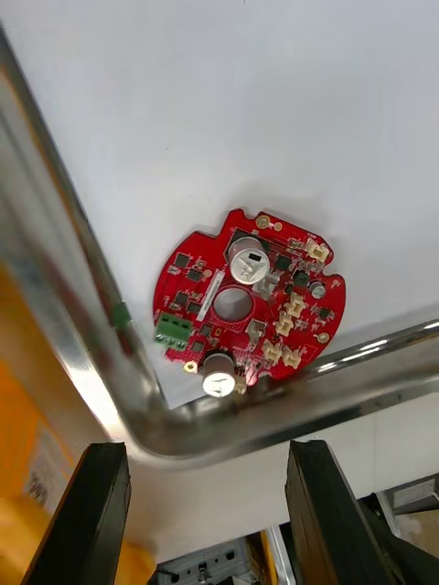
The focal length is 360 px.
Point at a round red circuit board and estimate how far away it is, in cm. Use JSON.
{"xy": [247, 301], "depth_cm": 17.3}
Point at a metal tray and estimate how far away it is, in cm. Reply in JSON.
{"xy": [274, 430], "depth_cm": 18.7}
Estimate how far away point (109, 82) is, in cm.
12.6
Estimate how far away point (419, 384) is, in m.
0.191
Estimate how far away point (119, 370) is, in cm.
16.6
